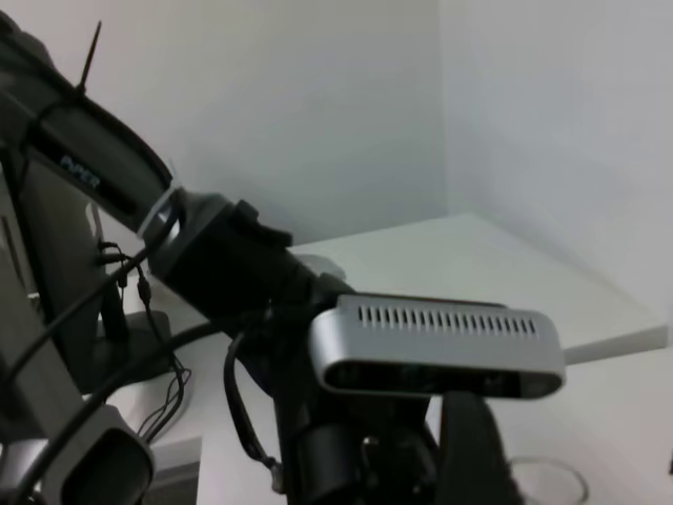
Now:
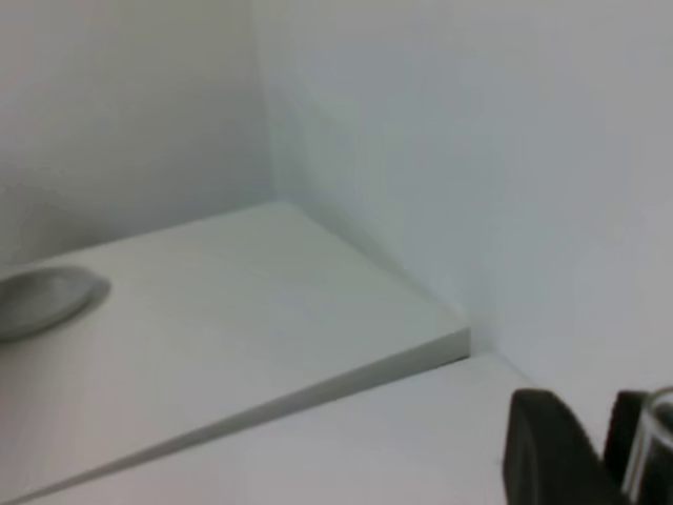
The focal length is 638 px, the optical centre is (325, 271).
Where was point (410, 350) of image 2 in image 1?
[619, 337]
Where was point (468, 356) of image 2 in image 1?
[665, 346]
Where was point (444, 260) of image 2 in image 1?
[649, 267]
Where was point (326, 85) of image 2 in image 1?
[541, 120]
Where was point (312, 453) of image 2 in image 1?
[554, 400]
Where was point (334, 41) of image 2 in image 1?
[556, 86]
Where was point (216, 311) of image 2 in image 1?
[447, 297]
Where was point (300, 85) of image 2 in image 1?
[511, 117]
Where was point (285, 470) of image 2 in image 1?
[535, 409]
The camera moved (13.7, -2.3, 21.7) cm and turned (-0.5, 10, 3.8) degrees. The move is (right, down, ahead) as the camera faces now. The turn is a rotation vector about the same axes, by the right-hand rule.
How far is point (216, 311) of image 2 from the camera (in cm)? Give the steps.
In image 1: (447, 297)
Lens distortion: small
Without the rotation = (447, 297) rotated by (0.5, -10, -3.8) degrees = (335, 287)
Disparity in x = 335 - 216 = 119 px
Pixels from centre = 335 - 325 = 10 px
Depth = (focal length · move right - pixels from centre · move ahead) / disparity = (638 · 13.7 - 10 · 21.7) / 119 = (8740.6 - 217) / 119 = 8523.6 / 119 = 71.6 cm
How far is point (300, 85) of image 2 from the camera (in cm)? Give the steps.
In image 1: (511, 117)
Lens distortion: small
Without the rotation = (511, 117) rotated by (0.5, -10, -3.8) degrees = (385, 108)
Disparity in x = 385 - 300 = 85 px
Pixels from centre = 385 - 325 = 60 px
Depth = (focal length · move right - pixels from centre · move ahead) / disparity = (638 · 13.7 - 60 · 21.7) / 85 = (8740.6 - 1302) / 85 = 7438.6 / 85 = 87.5 cm
